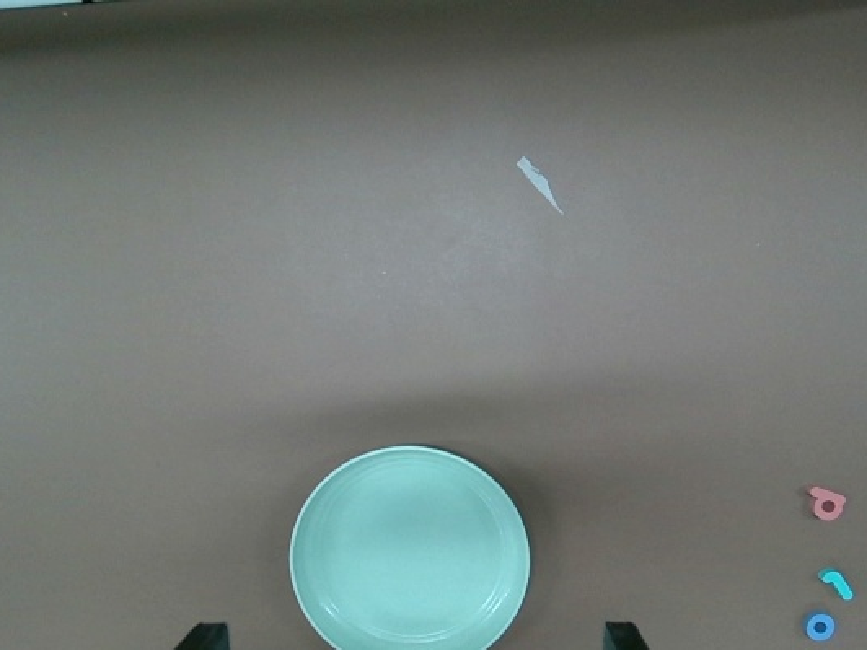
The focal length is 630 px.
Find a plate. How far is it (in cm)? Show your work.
Location: (408, 544)
Edge pixels: (290, 560), (528, 560)
Span in the image = 528 - 290 = 238 px
Physical span ≈ 19.9 cm
Depth = focal length · physical span / span in the image = 630 · 19.9 / 238 = 52.7 cm
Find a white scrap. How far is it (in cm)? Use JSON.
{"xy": [527, 166], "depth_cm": 50.5}
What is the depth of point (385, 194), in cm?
50.8
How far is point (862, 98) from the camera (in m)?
0.495
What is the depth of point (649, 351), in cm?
52.3
